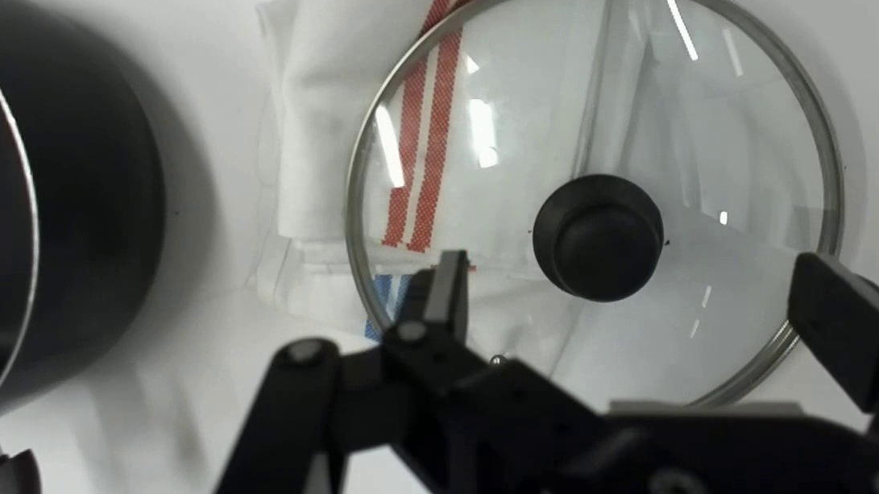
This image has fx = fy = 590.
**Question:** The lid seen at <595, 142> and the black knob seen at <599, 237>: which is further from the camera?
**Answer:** the lid

